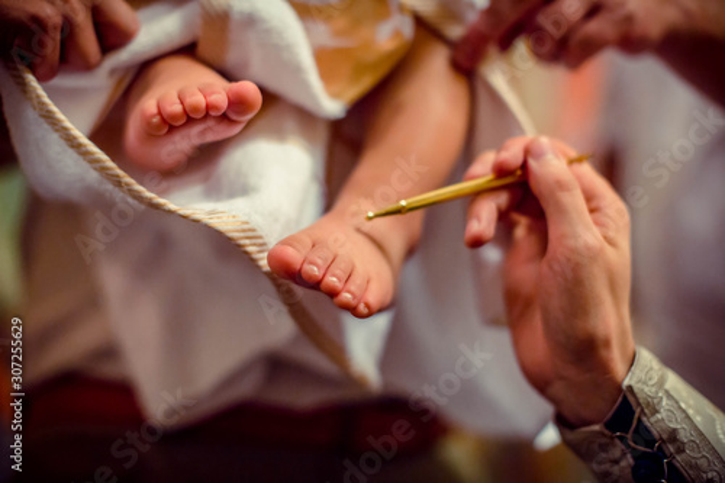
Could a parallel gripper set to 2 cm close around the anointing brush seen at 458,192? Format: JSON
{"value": true}
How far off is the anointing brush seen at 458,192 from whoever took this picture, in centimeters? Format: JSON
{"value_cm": 30.8}
